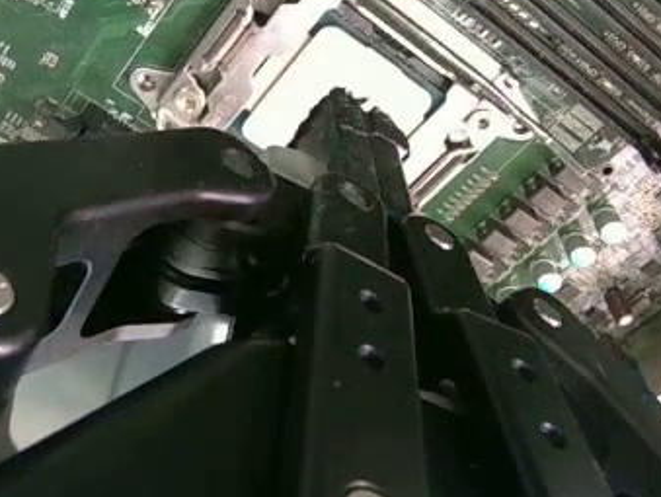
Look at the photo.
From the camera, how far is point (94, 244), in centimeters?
About 8.9 centimeters.
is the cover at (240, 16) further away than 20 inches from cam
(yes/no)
No.
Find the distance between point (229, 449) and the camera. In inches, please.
About 2.9 inches.
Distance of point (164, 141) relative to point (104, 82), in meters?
About 0.124 meters.
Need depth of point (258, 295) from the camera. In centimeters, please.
About 11.3 centimeters.
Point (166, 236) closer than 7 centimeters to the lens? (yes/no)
No.
